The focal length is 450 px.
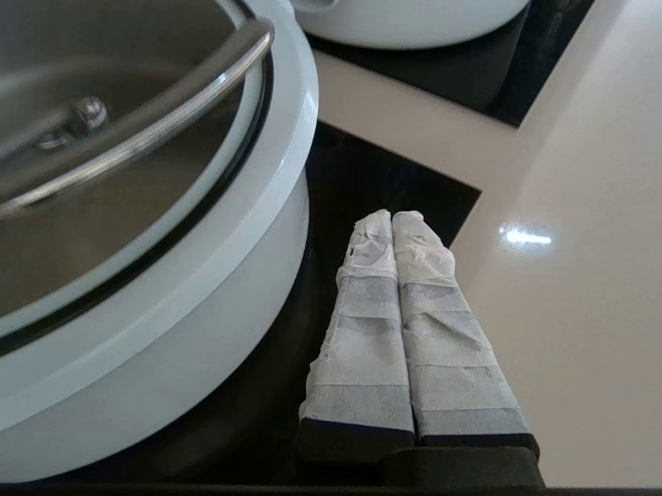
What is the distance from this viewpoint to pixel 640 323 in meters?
0.281

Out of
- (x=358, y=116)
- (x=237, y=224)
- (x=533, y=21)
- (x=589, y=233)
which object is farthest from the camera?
(x=533, y=21)

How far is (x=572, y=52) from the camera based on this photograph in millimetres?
438

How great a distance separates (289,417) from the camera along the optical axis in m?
0.265

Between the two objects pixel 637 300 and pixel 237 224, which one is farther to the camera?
pixel 637 300

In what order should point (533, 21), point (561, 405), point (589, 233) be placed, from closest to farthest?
point (561, 405)
point (589, 233)
point (533, 21)

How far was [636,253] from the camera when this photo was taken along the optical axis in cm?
30.9

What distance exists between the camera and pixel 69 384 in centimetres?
14.9

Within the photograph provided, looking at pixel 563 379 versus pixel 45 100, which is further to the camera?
pixel 45 100

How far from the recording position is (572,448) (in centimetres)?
24.6

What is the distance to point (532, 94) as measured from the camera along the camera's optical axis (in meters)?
0.404

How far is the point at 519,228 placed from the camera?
1.063 feet

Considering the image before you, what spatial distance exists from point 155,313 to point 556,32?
487 mm

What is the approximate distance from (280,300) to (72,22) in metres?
0.255

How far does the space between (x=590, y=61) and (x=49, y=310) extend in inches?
19.29

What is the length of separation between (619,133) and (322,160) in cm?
25.8

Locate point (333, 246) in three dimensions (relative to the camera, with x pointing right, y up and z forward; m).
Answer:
(0.002, 0.001, 0.322)

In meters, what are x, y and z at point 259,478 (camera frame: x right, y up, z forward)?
(-0.039, -0.128, 0.247)

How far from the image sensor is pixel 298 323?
0.298m

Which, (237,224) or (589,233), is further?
(589,233)

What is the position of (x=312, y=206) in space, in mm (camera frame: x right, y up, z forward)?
(-14, 31, 341)

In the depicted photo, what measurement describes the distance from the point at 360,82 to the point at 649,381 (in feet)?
1.084

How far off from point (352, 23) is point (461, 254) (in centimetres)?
24.4
